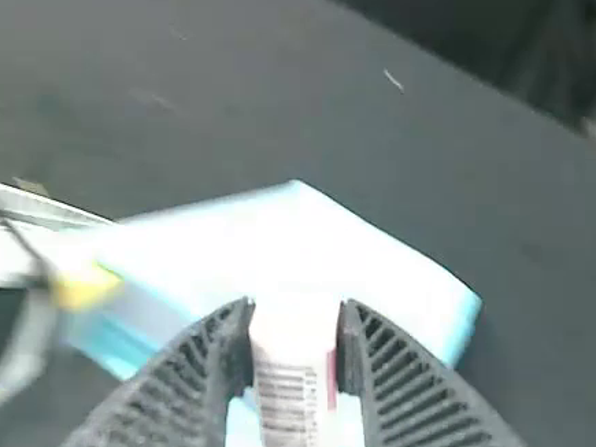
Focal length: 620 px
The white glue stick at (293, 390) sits 12.4 centimeters from the camera.
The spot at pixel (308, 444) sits 13.2 centimeters from the camera.
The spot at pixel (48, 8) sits 48.4 centimeters from the camera.
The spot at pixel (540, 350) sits 33.9 centimeters from the camera.
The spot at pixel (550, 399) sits 32.3 centimeters from the camera.
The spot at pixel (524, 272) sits 36.9 centimeters from the camera.
